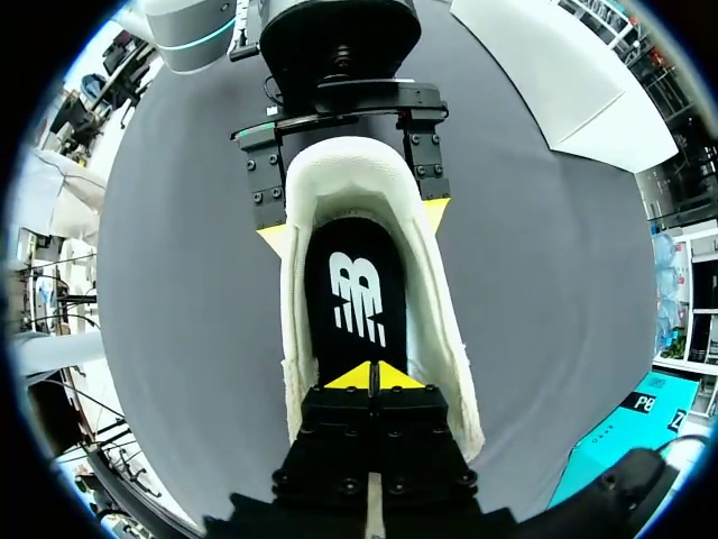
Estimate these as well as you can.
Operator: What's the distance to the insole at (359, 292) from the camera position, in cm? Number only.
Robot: 13.9
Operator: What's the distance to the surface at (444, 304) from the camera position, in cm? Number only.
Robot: 9.5
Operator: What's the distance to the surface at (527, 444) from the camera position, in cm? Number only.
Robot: 17.3
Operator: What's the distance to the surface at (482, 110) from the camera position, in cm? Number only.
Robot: 19.1
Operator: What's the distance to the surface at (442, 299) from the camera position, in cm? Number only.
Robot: 9.5
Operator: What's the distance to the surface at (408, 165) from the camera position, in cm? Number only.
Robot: 13.7
